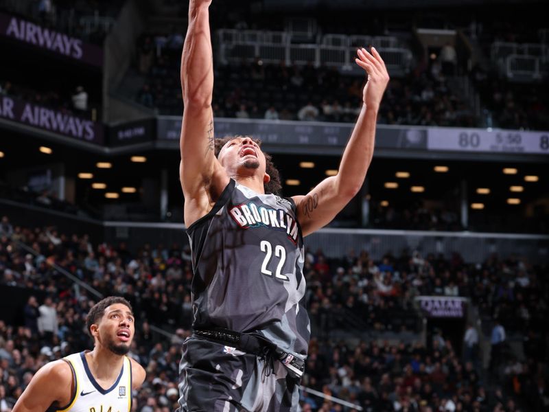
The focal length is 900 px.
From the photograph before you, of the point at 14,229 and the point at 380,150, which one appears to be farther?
the point at 380,150

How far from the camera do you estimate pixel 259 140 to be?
531cm

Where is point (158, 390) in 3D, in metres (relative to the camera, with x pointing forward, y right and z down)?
(16.17, -2.09, 3.31)

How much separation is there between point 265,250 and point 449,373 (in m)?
19.6

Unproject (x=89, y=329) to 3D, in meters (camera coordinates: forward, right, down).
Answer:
(6.94, -1.43, 0.95)

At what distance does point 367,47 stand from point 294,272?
112 feet

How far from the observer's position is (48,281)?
20.5m

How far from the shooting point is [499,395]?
2280cm

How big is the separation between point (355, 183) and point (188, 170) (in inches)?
34.9

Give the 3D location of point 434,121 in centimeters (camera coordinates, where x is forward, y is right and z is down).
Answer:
(3328, 590, -311)

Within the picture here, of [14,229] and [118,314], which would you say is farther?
[14,229]

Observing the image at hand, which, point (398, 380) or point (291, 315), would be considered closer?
point (291, 315)

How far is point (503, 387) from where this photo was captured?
25.0 metres

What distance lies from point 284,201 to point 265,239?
1.30ft

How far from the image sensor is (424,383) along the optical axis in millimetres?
21859

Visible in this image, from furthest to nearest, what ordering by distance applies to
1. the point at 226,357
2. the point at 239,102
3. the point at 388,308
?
the point at 239,102 → the point at 388,308 → the point at 226,357

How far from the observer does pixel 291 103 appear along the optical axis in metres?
34.0

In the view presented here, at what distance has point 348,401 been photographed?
20.1 meters

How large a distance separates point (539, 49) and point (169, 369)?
26622 millimetres

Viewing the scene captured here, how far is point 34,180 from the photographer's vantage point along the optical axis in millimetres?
34625

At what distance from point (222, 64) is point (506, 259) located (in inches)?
517

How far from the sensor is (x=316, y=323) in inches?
985

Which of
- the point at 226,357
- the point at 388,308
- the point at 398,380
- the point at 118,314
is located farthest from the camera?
the point at 388,308
